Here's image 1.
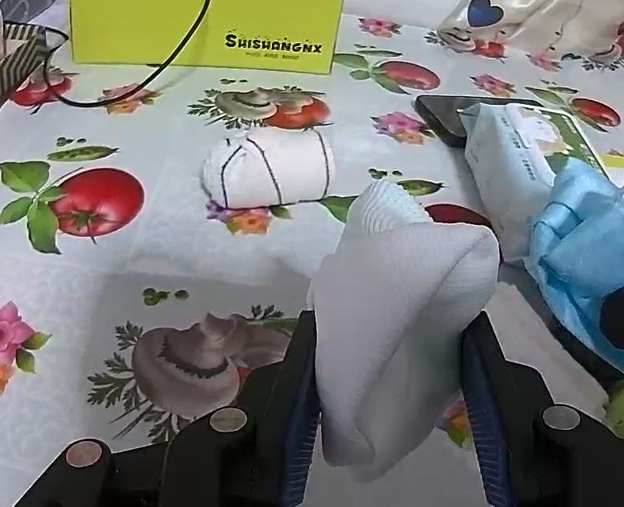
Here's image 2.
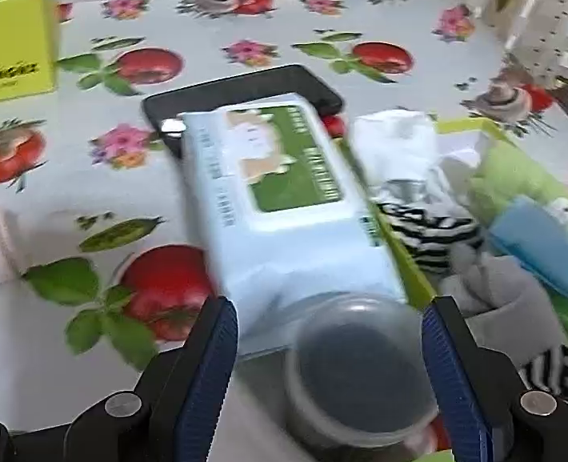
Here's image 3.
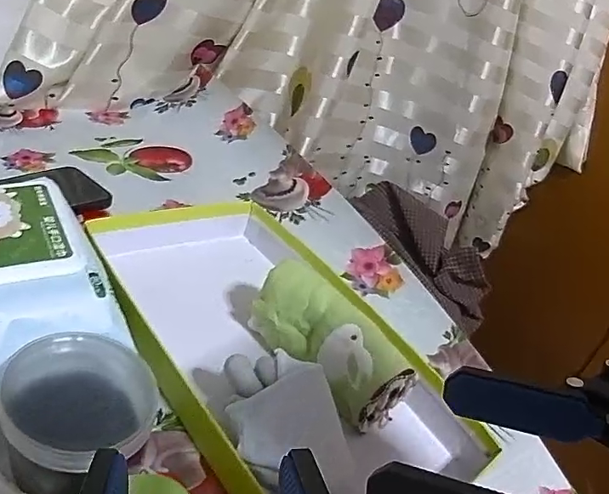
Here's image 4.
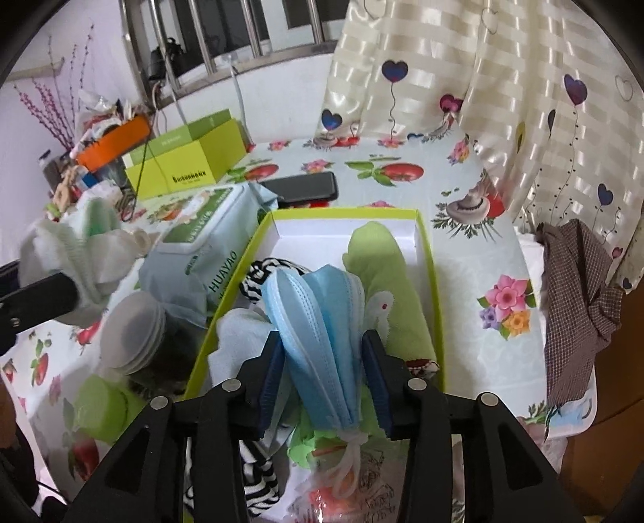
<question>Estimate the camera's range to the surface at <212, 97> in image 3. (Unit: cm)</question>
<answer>64.4 centimeters</answer>
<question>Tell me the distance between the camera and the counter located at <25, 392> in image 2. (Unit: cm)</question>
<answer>22.9 centimeters</answer>
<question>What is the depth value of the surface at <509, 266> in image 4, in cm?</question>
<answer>16.8 centimeters</answer>
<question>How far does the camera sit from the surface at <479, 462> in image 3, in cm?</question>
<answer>30.0 centimeters</answer>
